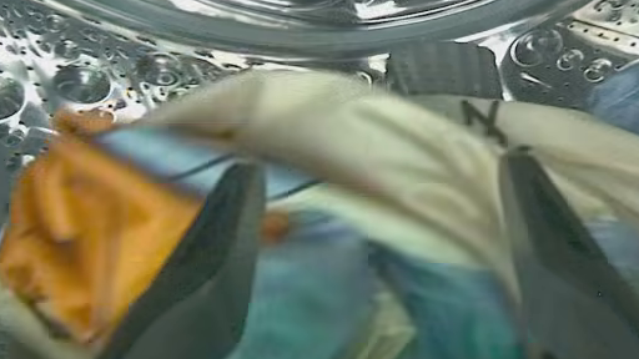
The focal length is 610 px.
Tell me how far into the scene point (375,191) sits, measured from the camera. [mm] 174 millimetres
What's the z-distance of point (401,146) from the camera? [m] 0.175 metres
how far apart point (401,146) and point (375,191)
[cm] 1.5 centimetres
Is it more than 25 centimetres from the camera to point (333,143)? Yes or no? no
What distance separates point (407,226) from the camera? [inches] 6.7 inches
